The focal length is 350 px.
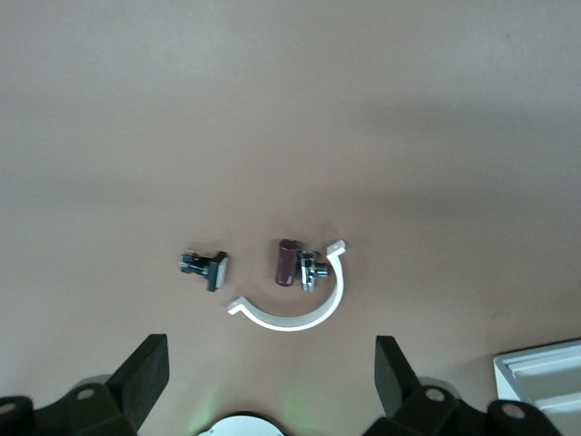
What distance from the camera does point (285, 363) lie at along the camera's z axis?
0.58 meters

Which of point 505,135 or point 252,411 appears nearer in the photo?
point 505,135

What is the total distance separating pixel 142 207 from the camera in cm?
48.2

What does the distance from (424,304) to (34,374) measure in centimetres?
67.1

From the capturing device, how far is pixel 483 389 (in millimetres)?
594

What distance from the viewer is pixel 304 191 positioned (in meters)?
0.47

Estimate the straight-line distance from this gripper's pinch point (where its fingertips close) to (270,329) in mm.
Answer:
408

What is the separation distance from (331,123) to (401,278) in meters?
0.24

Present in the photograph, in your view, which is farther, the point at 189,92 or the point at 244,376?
the point at 244,376

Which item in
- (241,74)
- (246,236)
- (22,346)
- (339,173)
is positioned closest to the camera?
(241,74)

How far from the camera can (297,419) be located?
635 mm

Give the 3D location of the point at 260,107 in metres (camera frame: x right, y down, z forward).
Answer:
(-0.039, -0.138, 0.425)

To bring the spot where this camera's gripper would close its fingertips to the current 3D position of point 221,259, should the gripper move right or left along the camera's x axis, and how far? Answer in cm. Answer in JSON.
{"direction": "left", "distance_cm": 9.1}

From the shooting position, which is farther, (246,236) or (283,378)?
(283,378)

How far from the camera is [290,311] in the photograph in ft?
1.78

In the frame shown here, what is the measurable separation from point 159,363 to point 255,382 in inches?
20.08

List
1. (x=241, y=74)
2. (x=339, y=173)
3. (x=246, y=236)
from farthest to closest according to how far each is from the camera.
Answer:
1. (x=246, y=236)
2. (x=339, y=173)
3. (x=241, y=74)

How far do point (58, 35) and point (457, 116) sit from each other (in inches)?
18.76

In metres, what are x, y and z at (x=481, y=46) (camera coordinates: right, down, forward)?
(0.211, -0.197, 0.391)

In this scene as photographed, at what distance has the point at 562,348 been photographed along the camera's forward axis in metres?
0.54

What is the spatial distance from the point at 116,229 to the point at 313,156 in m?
0.30

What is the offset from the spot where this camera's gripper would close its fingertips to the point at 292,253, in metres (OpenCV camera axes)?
(0.009, -0.019, 0.310)

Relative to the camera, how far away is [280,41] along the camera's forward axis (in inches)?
15.58

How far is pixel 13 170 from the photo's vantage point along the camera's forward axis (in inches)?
18.34

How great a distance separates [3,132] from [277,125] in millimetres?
352

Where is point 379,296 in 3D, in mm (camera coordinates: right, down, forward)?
(129, 112, 526)

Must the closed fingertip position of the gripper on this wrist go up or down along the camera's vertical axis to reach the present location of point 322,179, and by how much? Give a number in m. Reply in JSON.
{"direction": "up", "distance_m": 0.117}
